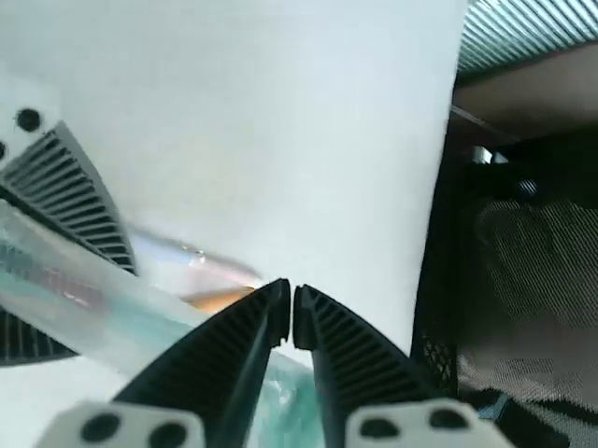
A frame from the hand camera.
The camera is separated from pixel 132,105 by 29.4 cm.
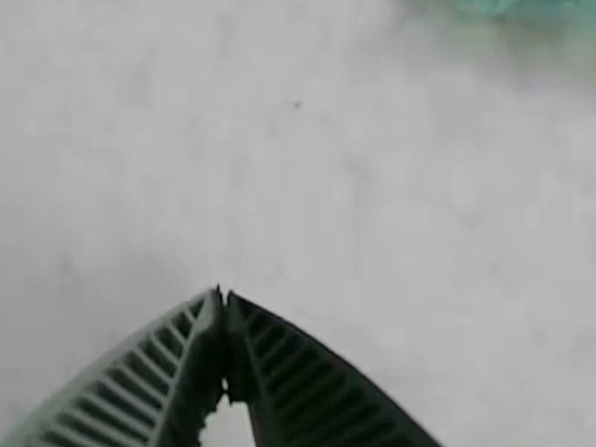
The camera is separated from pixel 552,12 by 16.0 cm.
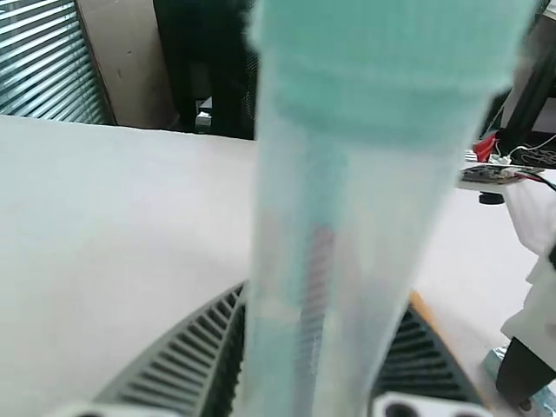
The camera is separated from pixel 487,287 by 30.8 cm.
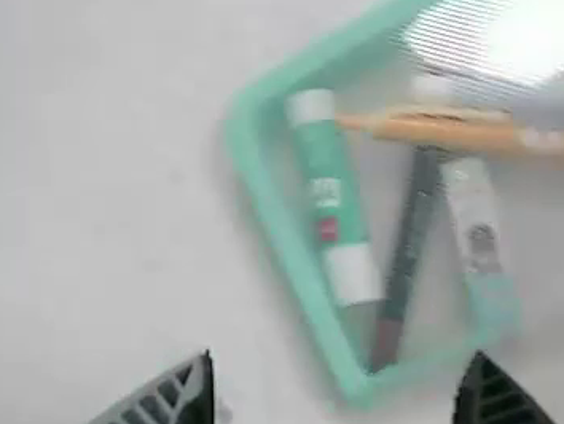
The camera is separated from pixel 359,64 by 31.1 cm.
